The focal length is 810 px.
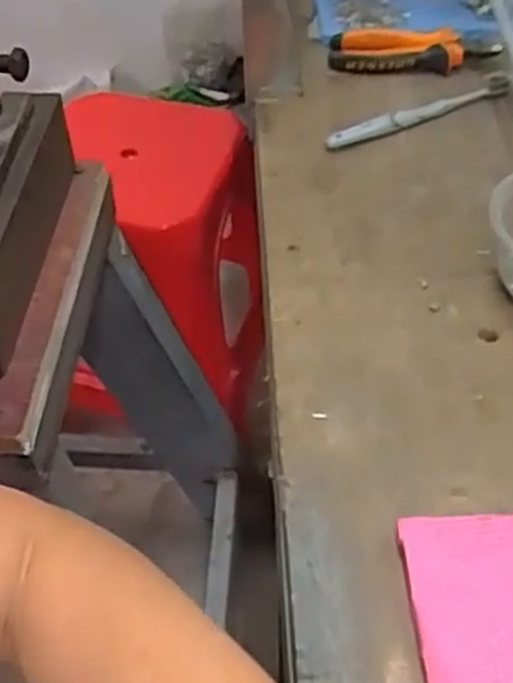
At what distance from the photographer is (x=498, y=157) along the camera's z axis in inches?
25.55

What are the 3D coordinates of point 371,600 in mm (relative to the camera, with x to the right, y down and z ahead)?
(57, 128, 412)

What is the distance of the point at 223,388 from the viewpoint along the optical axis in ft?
4.004

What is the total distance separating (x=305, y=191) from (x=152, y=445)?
552mm

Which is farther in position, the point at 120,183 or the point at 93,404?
the point at 93,404

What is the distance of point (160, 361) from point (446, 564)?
522mm

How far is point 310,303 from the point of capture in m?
0.545

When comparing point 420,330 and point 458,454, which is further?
point 420,330

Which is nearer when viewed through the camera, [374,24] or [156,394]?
[374,24]

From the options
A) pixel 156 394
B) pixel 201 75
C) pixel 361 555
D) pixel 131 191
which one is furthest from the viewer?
pixel 201 75

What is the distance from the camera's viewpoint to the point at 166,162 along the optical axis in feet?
3.446

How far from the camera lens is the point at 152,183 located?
1.047m

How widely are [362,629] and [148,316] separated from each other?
49.9cm

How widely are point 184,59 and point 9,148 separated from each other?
1103mm

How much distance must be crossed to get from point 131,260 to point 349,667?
486mm

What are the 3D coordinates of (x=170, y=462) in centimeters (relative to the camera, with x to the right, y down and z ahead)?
(-11.5, 16.0, 108.9)

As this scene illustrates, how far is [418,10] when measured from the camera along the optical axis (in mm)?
763

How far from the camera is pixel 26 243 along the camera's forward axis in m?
0.565

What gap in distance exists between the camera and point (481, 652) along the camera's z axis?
1.261ft

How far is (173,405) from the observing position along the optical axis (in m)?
0.951

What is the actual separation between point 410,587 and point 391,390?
0.424ft

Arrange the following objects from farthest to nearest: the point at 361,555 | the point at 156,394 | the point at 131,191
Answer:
the point at 131,191 → the point at 156,394 → the point at 361,555

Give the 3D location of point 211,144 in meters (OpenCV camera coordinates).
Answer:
(-0.058, -0.256, 1.045)
